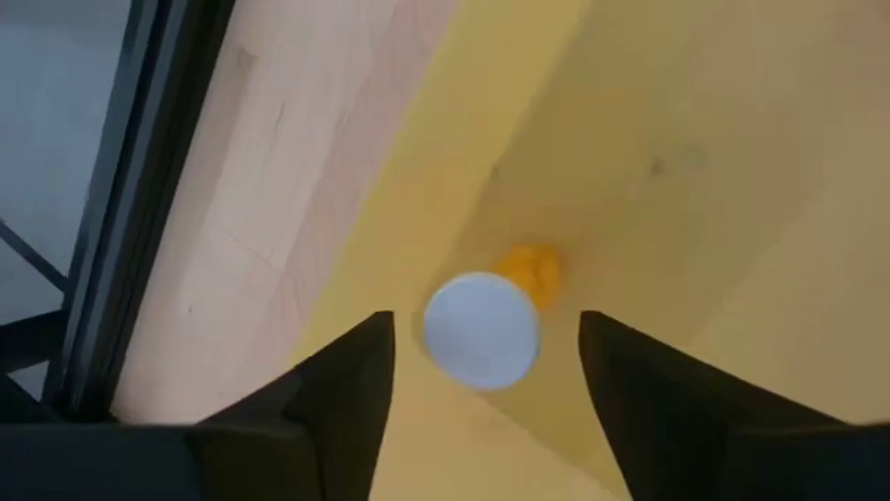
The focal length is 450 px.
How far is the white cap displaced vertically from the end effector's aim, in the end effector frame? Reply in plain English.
Moving 0.010 metres up aligns it.
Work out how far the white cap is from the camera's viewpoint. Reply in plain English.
Roughly 0.097 metres.
